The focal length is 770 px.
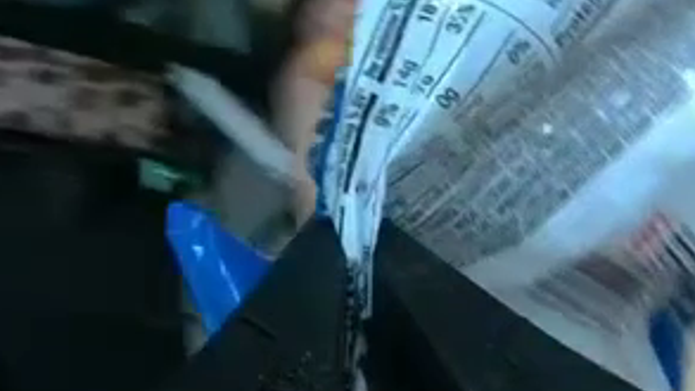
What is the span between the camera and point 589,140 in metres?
0.122

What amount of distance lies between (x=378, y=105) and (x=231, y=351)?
0.050m

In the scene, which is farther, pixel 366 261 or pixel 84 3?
pixel 84 3

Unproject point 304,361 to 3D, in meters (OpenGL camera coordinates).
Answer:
(-0.004, -0.014, -0.068)

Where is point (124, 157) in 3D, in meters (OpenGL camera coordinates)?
(-0.277, 0.047, -0.939)

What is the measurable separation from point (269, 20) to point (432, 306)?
2.421 feet

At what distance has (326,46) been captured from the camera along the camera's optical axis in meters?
0.646

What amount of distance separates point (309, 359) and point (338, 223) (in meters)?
0.035

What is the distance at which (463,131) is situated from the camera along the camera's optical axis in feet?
0.388

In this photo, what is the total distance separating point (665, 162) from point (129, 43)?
25.34 inches

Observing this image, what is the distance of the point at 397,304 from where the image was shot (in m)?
0.082

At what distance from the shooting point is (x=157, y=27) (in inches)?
28.04

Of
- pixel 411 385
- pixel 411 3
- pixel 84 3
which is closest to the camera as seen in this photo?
pixel 411 385

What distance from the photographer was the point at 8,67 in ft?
8.686

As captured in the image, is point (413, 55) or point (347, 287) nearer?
point (347, 287)

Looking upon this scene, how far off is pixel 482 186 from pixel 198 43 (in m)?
0.654

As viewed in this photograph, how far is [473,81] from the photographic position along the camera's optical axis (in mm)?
117

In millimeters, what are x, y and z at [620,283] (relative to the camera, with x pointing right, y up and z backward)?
(44, -14, -130)

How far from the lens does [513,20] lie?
0.385 feet

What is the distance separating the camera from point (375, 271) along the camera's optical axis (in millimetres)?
91

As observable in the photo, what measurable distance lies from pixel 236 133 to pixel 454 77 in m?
0.641

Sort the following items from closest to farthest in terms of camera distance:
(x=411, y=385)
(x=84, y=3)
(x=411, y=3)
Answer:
(x=411, y=385) < (x=411, y=3) < (x=84, y=3)
